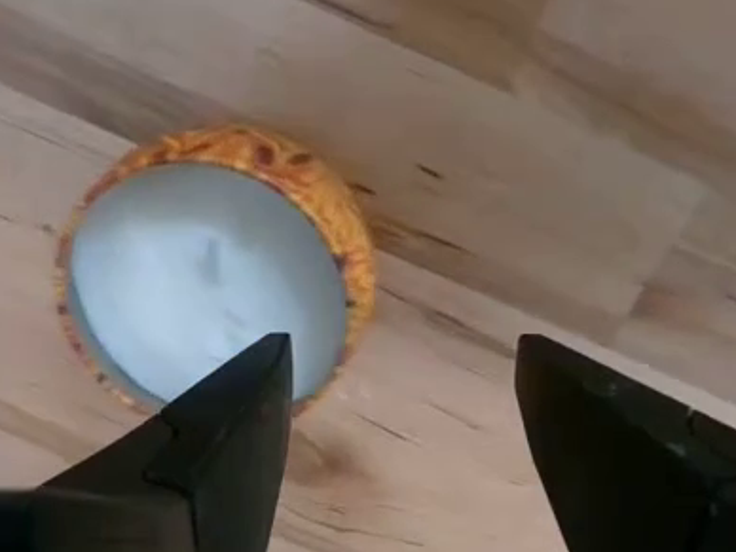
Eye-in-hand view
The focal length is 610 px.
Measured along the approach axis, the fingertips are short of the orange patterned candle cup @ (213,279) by 0.013 m.
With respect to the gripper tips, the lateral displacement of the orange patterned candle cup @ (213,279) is 0.038 m to the left.
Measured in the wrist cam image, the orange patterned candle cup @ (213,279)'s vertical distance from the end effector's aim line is 0.009 m up.
